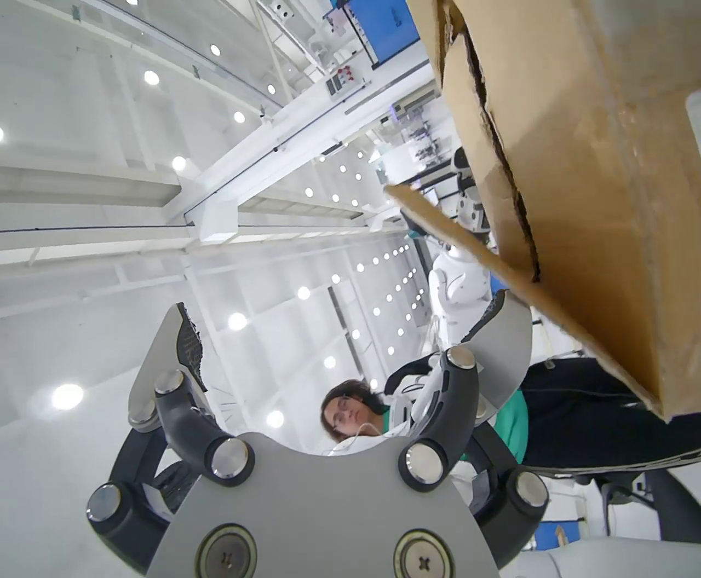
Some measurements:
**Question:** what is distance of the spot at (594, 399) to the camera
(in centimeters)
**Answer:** 65.9 cm

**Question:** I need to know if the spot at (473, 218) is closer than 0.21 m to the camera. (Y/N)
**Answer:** N

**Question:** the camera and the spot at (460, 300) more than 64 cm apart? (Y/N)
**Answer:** N

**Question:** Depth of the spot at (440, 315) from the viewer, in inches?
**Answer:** 21.2 in

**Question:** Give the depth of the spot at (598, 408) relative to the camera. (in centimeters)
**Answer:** 64.3 cm

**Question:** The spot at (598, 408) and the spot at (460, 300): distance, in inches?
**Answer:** 22.7 in

